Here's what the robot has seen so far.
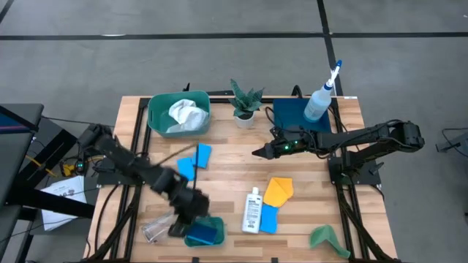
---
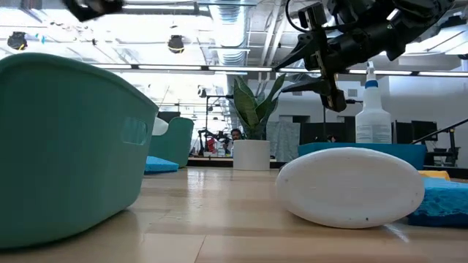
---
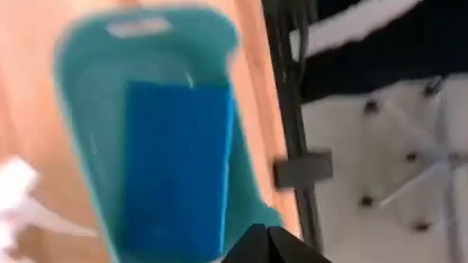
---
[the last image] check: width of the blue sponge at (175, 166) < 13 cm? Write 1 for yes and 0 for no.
1

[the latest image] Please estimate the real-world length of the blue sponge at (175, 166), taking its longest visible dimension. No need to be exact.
11 cm

